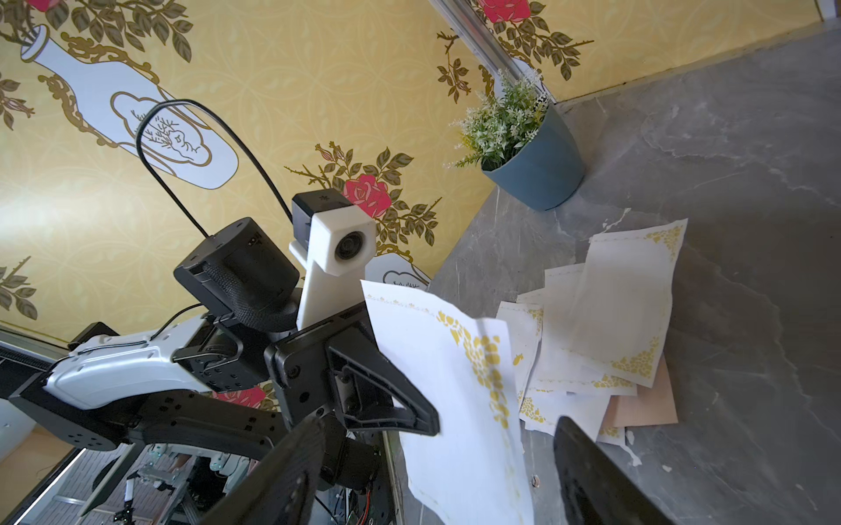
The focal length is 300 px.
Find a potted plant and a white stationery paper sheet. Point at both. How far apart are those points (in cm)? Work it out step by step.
Potted plant: at (518, 139), depth ≈ 41.9 cm
White stationery paper sheet: at (451, 351), depth ≈ 12.8 cm
Difference in the image plane ≈ 23.1 cm
Depth difference = 41.9 - 12.8 = 29.1 cm
Straight-line distance = √(difference in the image plane² + depth difference²) = √(23.1² + 29.1²) = 37.2 cm
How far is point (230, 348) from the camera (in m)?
0.23
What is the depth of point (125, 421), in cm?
35.3
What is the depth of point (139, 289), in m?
0.61
